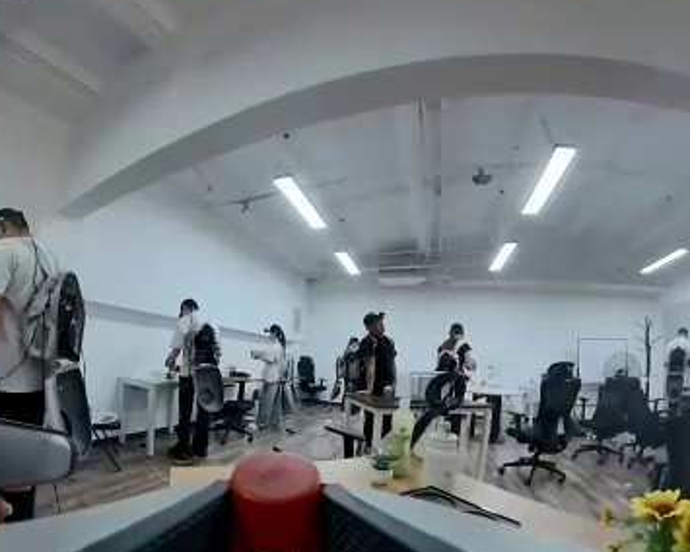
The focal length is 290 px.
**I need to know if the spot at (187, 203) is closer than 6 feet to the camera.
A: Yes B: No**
B

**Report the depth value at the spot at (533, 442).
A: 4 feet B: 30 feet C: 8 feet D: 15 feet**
C

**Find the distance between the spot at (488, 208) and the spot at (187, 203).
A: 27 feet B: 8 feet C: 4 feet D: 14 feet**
D

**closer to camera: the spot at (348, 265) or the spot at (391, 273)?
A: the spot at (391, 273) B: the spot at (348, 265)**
B

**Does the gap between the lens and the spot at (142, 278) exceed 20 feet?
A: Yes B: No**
B

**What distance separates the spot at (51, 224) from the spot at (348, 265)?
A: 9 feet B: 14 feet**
B

